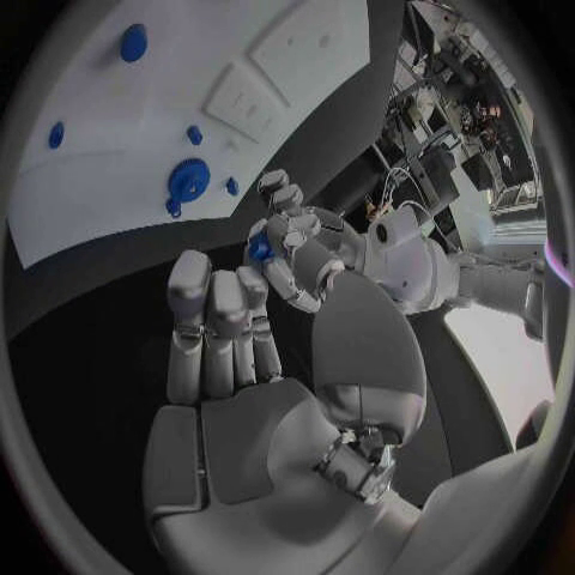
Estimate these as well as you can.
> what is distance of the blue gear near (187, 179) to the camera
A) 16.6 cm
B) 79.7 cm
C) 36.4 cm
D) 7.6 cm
A
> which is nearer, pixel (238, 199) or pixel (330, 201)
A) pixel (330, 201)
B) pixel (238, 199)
B
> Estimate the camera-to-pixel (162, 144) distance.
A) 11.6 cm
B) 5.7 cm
A
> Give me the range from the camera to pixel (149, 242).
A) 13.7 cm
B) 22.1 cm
B
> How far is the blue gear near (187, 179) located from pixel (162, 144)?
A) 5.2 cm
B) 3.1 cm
A
